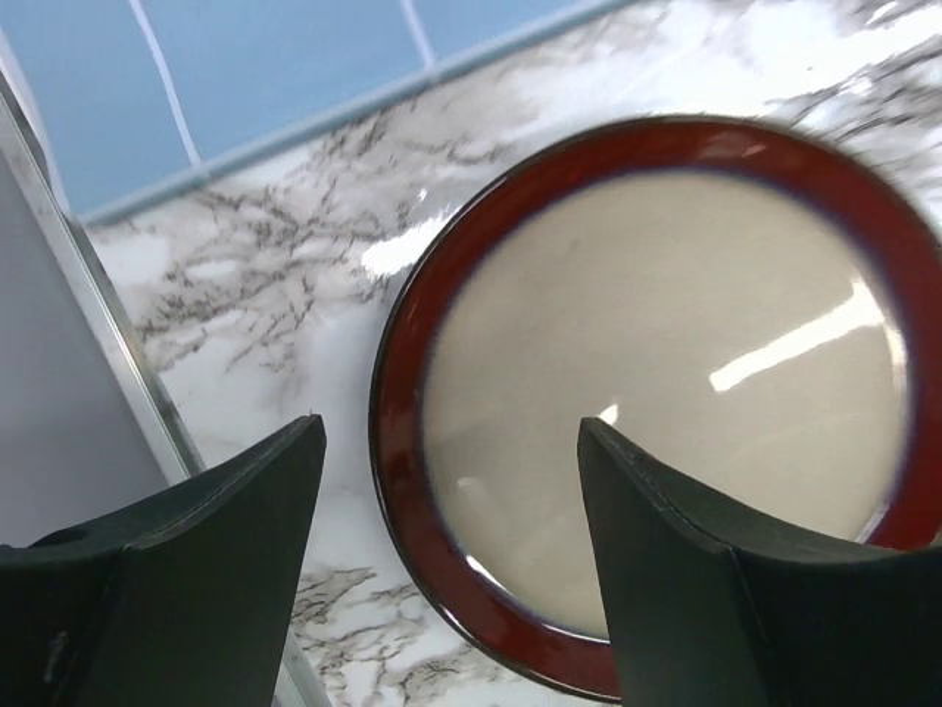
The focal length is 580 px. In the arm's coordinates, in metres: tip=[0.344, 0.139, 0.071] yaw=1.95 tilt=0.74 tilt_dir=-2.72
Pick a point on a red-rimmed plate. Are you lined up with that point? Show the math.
Red-rimmed plate: at (462, 360)
Spot straight below the gripper: (462, 392)
Error right in the image ≈ 0.001 m
Error up in the image ≈ 0.013 m
Image right, in the arm's axes = (cos(yaw), sin(yaw)) = (cos(1.95), sin(1.95)) = (-0.370, 0.929)
Image up, in the arm's axes = (-sin(yaw), cos(yaw)) = (-0.929, -0.370)
Move = error right × image right + error up × image up = 0.001 × (-0.370, 0.929) + 0.013 × (-0.929, -0.370) = (-0.012, -0.004) m
Goal = tip + move = (0.344, 0.139) + (-0.012, -0.004) = (0.332, 0.135) m
Length of the move = √((-0.012)² + (-0.004)²) = 0.013 m
Lined up (within 0.02 m)? 0.013 < 0.02, so yes
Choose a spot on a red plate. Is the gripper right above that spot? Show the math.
Red plate: at (574, 663)
Spot straight below the gripper: (462, 392)
Error right in the image ≈ 0.043 m
Error up in the image ≈ -0.103 m
Image right, in the arm's axes = (cos(yaw), sin(yaw)) = (cos(1.95), sin(1.95)) = (-0.370, 0.929)
Image up, in the arm's axes = (-sin(yaw), cos(yaw)) = (-0.929, -0.370)
Move = error right × image right + error up × image up = 0.043 × (-0.370, 0.929) + (-0.103) × (-0.929, -0.370) = (0.080, 0.078) m
Goal = tip + move = (0.344, 0.139) + (0.080, 0.078) = (0.424, 0.217) m
Length of the move = √(0.080² + 0.078²) = 0.112 m
Lined up (within 0.02 m)? 0.112 ≥ 0.02, so no
